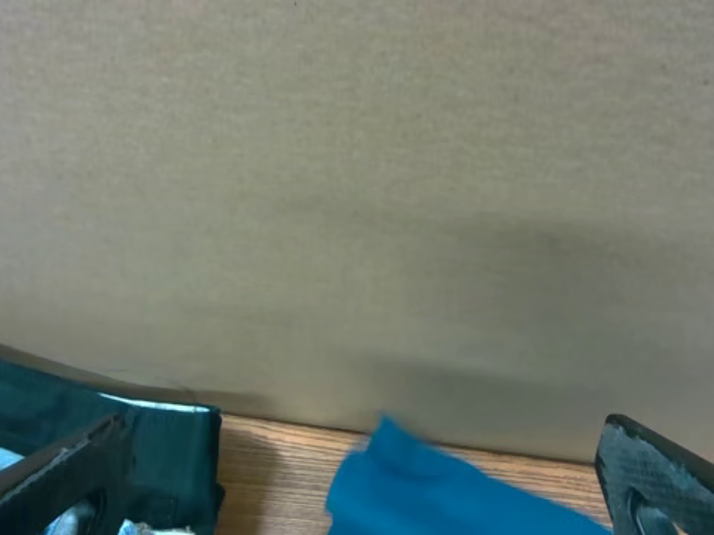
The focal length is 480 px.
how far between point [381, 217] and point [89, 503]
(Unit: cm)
I get 12.1 cm.
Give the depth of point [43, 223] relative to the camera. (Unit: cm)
20.9 cm from the camera.
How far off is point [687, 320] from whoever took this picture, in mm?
Around 189 mm.
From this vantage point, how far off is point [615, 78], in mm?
About 126 mm from the camera.
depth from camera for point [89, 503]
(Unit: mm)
Around 83 mm.
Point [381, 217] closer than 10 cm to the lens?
No
